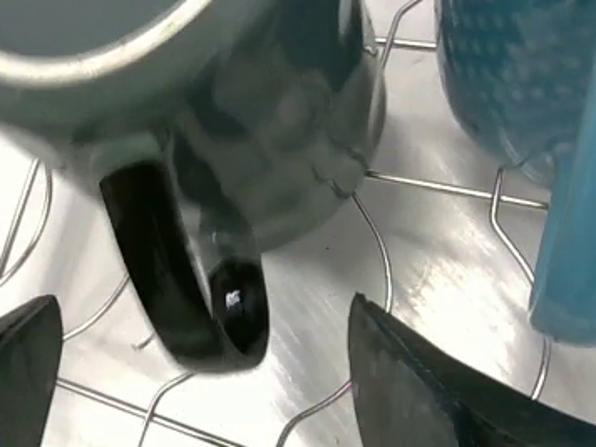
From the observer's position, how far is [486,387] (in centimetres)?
9.6

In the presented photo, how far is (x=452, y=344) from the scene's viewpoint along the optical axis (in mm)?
213

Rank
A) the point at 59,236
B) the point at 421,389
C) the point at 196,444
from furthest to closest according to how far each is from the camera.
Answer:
the point at 59,236 → the point at 196,444 → the point at 421,389

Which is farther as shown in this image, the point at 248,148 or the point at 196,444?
the point at 196,444

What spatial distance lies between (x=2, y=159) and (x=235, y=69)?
20.7 centimetres

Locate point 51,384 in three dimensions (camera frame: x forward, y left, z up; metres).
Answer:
(0.138, 0.054, -0.035)

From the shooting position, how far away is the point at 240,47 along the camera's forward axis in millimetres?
108

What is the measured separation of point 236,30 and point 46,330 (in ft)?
0.24

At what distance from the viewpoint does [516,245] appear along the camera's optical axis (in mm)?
217

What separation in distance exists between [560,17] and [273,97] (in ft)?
0.16

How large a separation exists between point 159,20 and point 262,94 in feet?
0.08

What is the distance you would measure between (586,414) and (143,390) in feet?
0.47

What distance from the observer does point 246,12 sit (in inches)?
4.14

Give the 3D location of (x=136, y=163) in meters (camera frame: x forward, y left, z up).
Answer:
(0.115, 0.029, 0.011)

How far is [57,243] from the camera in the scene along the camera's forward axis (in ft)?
0.85

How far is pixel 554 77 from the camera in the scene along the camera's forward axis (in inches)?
4.67

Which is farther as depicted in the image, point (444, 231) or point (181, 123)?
point (444, 231)

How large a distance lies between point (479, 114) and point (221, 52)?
0.211 ft

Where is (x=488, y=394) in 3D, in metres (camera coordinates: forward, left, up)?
(0.093, -0.026, -0.024)

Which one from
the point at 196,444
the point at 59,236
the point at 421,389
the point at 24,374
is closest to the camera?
the point at 421,389

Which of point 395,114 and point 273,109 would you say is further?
point 395,114

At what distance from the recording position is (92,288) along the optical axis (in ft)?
0.82

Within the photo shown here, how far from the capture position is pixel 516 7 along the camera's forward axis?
0.12 meters
